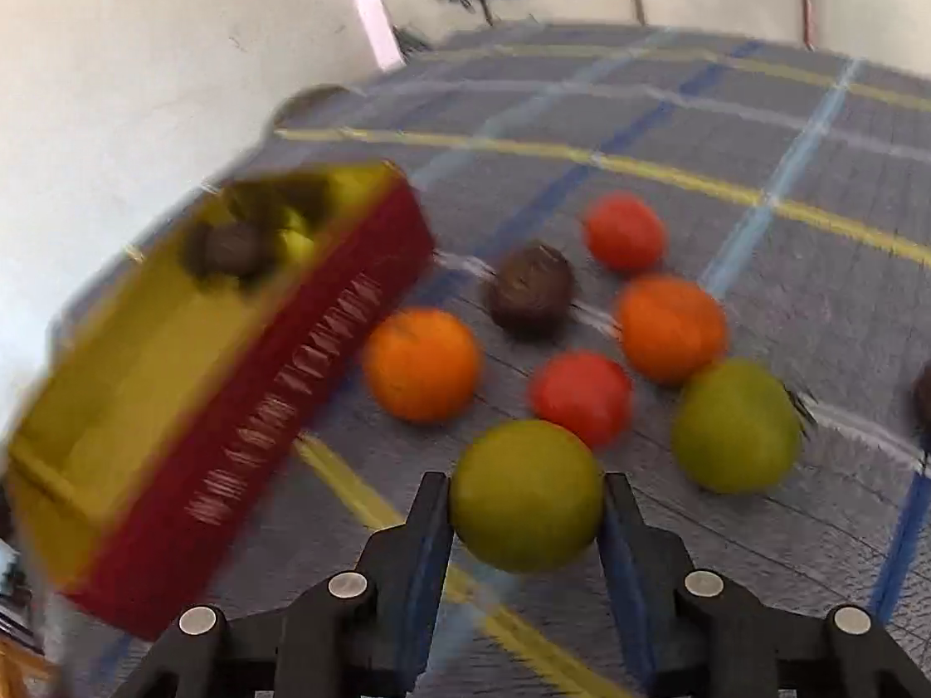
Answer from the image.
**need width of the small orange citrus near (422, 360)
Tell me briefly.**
Something like 4.2 centimeters.

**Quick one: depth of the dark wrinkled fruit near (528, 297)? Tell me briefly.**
Roughly 18.7 centimeters.

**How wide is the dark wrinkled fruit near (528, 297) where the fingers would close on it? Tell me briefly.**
About 3.2 centimeters, judging by the image.

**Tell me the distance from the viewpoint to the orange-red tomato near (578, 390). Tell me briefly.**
14.7 centimeters from the camera.

